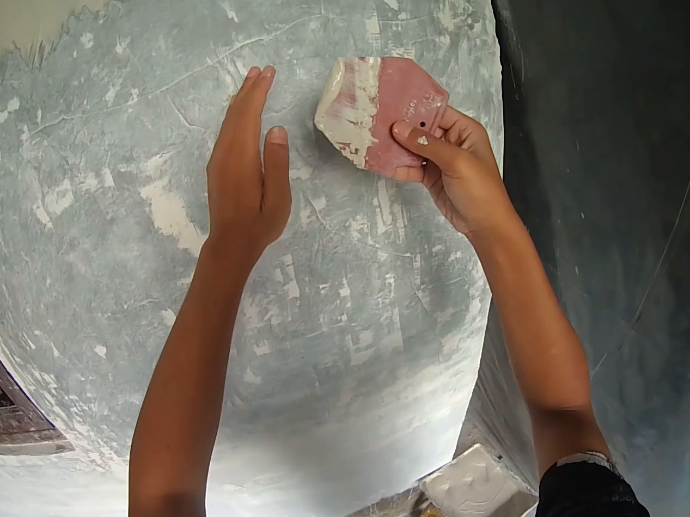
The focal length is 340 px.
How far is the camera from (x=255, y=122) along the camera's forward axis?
23.3 centimetres

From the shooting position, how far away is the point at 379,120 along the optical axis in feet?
0.854

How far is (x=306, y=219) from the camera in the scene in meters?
0.410

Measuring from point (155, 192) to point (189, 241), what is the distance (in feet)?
0.238

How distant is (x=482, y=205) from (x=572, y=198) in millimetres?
296

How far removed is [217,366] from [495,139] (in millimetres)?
489

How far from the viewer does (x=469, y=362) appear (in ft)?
2.286

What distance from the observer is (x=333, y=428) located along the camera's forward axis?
61.9 cm

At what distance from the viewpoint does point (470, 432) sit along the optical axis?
1.579 meters

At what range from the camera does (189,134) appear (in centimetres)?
31.4

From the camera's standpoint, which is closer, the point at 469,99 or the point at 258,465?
the point at 469,99

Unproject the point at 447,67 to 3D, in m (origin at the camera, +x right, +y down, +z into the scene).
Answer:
(0.142, -0.257, 0.386)

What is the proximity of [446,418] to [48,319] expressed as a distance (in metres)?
0.893

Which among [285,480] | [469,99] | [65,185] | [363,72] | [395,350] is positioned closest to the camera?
[363,72]

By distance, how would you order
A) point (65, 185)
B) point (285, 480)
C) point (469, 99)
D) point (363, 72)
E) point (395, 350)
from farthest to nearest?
point (285, 480) > point (395, 350) > point (469, 99) > point (65, 185) > point (363, 72)

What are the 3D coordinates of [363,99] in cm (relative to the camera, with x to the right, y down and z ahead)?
(1.6, -13.0, 25.2)

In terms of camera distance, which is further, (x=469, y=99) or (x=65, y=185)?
(x=469, y=99)

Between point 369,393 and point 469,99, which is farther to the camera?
point 369,393

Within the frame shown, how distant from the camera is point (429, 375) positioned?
2.155 feet

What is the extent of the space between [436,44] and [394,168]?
0.774ft

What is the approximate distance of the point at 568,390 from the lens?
0.266 metres

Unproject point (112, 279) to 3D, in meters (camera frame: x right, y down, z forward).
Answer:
(-0.289, 0.030, 0.344)

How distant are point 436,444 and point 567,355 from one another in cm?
74.9
